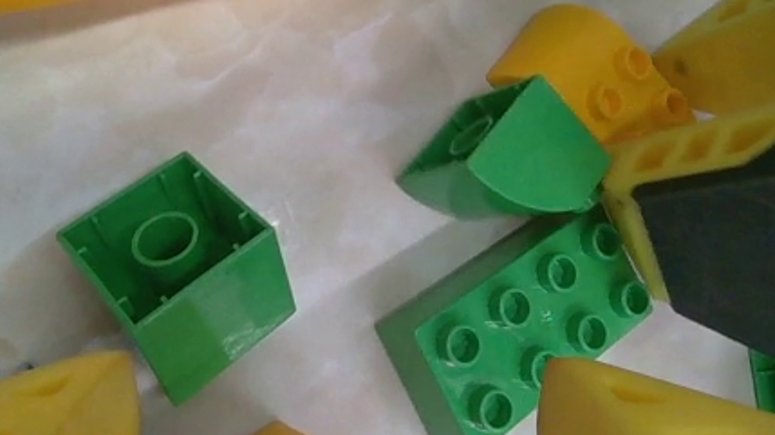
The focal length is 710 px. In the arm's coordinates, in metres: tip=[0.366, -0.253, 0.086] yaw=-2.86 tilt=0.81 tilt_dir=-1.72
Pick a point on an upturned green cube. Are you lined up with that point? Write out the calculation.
Upturned green cube: pixel (179, 298)
Spot straight below the gripper: (230, 368)
Error right in the picture ~ -0.014 m
Error up in the picture ~ 0.012 m
Picture right, in the arm's axes = (cos(yaw), sin(yaw)) = (cos(-2.86), sin(-2.86)) = (-0.961, -0.278)
Picture up, in the arm's axes = (-sin(yaw), cos(yaw)) = (0.278, -0.961)
Move = error right * picture right + error up * picture up = -0.014 * (-0.961, -0.278) + 0.012 * (0.278, -0.961) = (0.017, -0.008) m
Goal = tip + move = (0.366, -0.253) + (0.017, -0.008) = (0.383, -0.261) m
Distance to move = sqrt(0.017**2 + (-0.008)**2) = 0.019 m
Lined up (within 0.02 m)? 0.019 < 0.02, so yes
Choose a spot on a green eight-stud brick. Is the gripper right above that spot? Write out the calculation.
Green eight-stud brick: pixel (517, 334)
Spot straight below the gripper: (230, 368)
Error right in the picture ~ 0.067 m
Error up in the picture ~ 0.007 m
Picture right, in the arm's axes = (cos(yaw), sin(yaw)) = (cos(-2.86), sin(-2.86)) = (-0.961, -0.278)
Picture up, in the arm's axes = (-sin(yaw), cos(yaw)) = (0.278, -0.961)
Move = error right * picture right + error up * picture up = 0.067 * (-0.961, -0.278) + 0.007 * (0.278, -0.961) = (-0.062, -0.025) m
Goal = tip + move = (0.366, -0.253) + (-0.062, -0.025) = (0.304, -0.278) m
Distance to move = sqrt((-0.062)**2 + (-0.025)**2) = 0.067 m
Lined up (within 0.02 m)? 0.067 >= 0.02, so no
